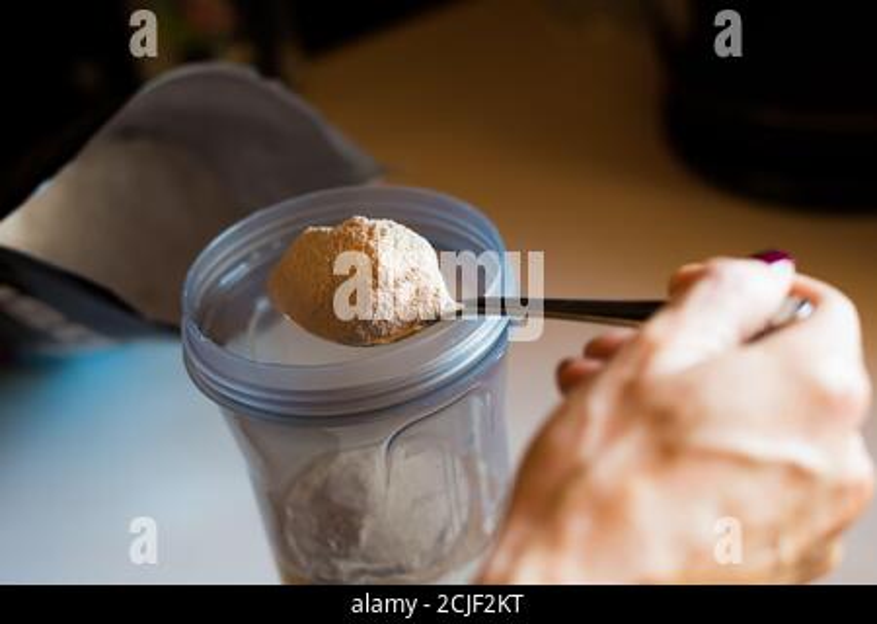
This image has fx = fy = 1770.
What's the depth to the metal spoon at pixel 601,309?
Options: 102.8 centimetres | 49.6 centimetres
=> 49.6 centimetres
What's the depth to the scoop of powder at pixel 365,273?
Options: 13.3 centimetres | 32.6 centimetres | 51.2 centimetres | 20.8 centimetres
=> 51.2 centimetres
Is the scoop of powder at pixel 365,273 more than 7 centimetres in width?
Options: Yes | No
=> No
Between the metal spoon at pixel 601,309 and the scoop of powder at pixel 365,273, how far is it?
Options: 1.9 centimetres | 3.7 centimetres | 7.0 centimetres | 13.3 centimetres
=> 7.0 centimetres
